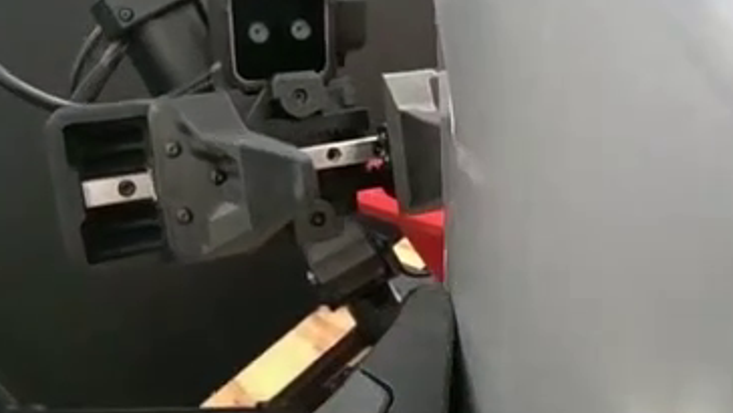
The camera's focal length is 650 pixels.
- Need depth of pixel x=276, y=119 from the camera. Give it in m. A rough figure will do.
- About 0.29 m from the camera.
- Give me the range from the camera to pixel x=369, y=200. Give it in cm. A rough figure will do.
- Estimated at 31 cm.
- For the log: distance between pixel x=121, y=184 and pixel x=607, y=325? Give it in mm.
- approx 223 mm
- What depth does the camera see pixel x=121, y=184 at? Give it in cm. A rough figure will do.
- The depth is 25 cm.
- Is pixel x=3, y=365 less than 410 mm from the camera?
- No.
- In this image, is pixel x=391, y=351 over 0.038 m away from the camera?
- Yes.
